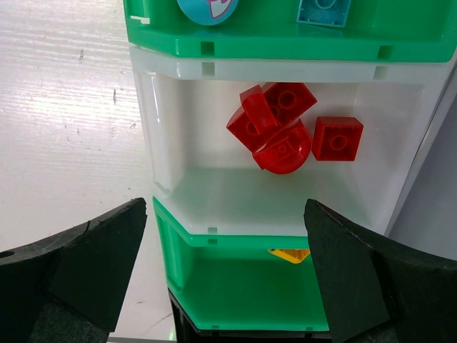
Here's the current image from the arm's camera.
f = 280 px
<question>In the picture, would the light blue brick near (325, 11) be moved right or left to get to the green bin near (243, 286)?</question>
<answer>left</answer>
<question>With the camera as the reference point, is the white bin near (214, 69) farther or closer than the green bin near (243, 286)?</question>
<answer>closer</answer>
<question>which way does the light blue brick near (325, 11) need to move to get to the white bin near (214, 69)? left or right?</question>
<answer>left</answer>
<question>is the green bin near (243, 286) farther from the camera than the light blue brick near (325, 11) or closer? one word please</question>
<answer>farther</answer>
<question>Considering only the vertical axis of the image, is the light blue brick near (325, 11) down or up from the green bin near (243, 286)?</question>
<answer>up</answer>
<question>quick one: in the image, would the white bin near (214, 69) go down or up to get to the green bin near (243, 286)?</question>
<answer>down</answer>
